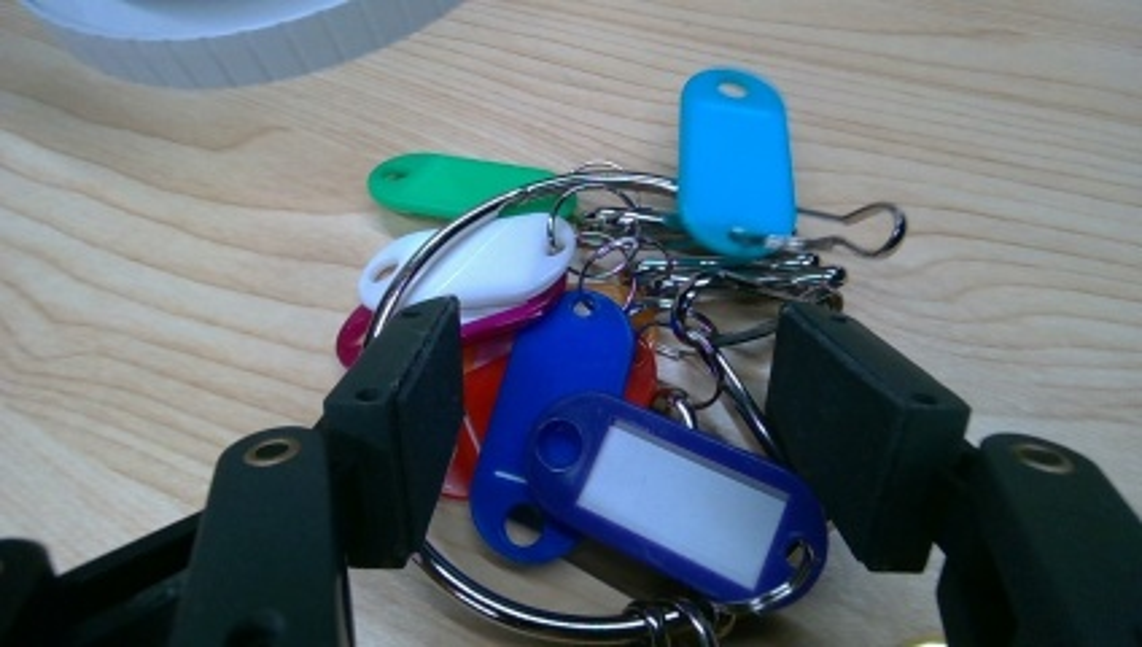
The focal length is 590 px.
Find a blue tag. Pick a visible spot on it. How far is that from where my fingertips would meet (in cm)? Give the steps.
Where the fingertips would meet: at (616, 357), depth ~ 11.2 cm
Blue tag: at (677, 497), depth ~ 9.1 cm
Ahead = object depth - fingertip depth = 9.1 - 11.2 = -2.1 cm
Right of the fingertips ~ 0.8 cm
Down from the fingertips ~ 2.0 cm
Straight-line distance = sqrt(ahead**2 + right**2 + down**2) = sqrt((-2.1)**2 + 0.8**2 + 2.0**2) = 3.0 cm
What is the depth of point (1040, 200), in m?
0.124
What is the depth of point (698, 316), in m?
0.117
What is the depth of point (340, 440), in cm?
6.6
